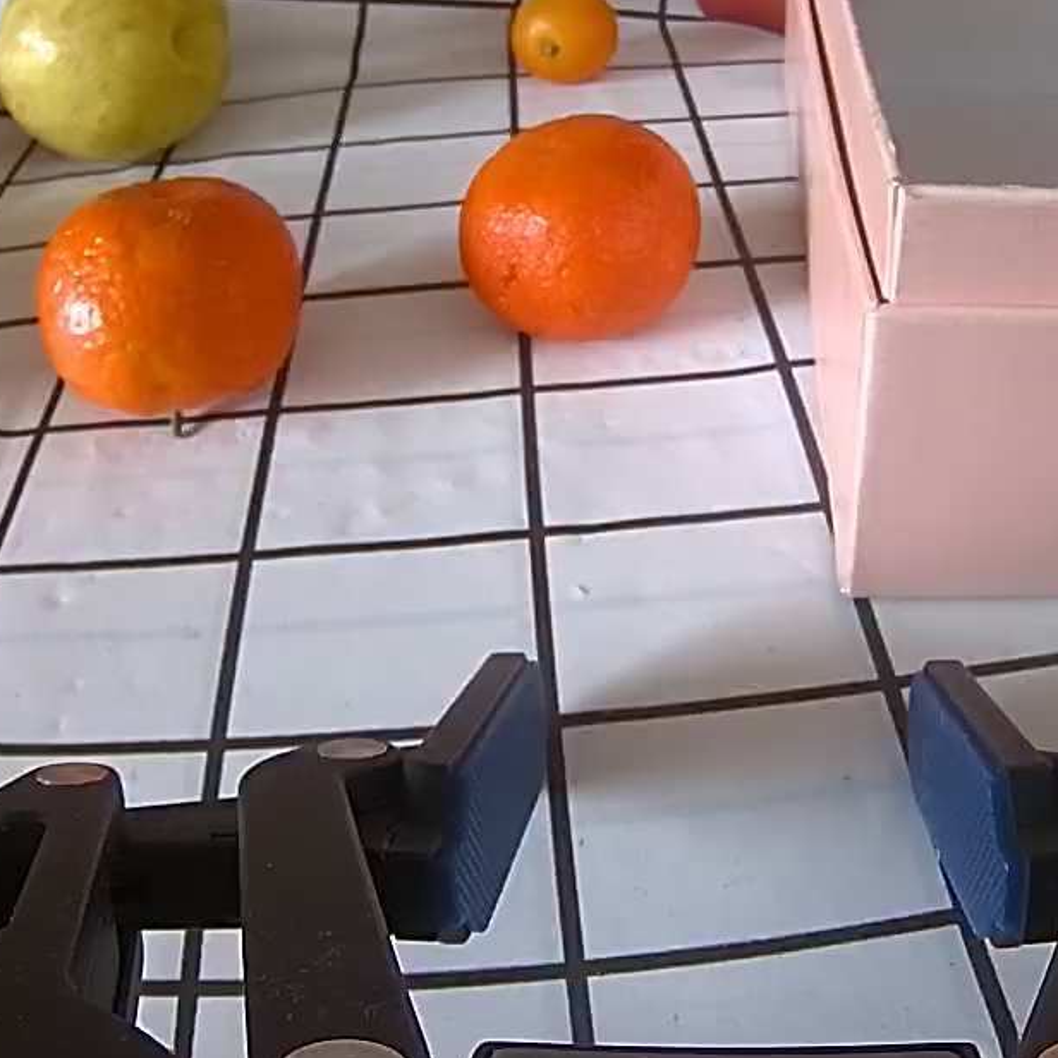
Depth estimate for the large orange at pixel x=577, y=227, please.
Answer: 0.232 m
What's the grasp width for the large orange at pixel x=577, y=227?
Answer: 0.045 m
